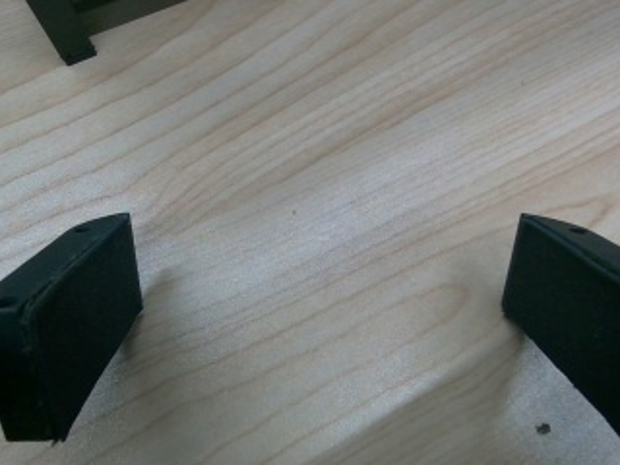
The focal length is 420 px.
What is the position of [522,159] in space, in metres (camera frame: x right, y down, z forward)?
(0.059, -0.020, 0.119)

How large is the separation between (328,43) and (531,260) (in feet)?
0.302

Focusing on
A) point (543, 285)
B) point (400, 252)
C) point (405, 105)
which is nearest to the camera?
point (543, 285)

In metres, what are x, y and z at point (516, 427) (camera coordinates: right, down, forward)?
(0.043, 0.041, 0.090)

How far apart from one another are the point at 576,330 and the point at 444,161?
2.29 inches

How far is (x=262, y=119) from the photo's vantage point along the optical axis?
0.121m

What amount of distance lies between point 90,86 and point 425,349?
4.70 inches

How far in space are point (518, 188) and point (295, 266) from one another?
64 millimetres

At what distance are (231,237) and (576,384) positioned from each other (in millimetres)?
76

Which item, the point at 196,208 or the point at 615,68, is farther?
the point at 615,68

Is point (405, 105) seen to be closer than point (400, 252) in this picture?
No

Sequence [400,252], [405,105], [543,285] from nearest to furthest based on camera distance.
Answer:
[543,285]
[400,252]
[405,105]

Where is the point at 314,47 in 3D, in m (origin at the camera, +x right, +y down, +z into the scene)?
(0.001, -0.059, 0.134)

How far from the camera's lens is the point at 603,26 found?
0.145 m

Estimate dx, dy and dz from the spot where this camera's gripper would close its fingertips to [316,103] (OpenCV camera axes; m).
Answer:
(-0.002, -0.045, 0.011)

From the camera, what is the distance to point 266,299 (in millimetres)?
98

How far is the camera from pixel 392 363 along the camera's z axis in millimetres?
94

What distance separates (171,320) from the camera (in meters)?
0.095

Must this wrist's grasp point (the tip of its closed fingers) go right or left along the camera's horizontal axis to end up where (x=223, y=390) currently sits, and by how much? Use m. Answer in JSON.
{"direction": "left", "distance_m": 0.023}

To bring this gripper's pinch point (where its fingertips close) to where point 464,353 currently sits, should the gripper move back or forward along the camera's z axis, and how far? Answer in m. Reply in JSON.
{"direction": "back", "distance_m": 0.017}

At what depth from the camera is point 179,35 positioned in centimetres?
13.3

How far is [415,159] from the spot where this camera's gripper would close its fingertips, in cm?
3.6

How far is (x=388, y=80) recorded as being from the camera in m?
0.129

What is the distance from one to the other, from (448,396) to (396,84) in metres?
0.089

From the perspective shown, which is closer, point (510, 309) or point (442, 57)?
point (510, 309)

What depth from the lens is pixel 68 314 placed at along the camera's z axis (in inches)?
2.43

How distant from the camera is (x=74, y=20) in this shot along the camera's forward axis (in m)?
0.116
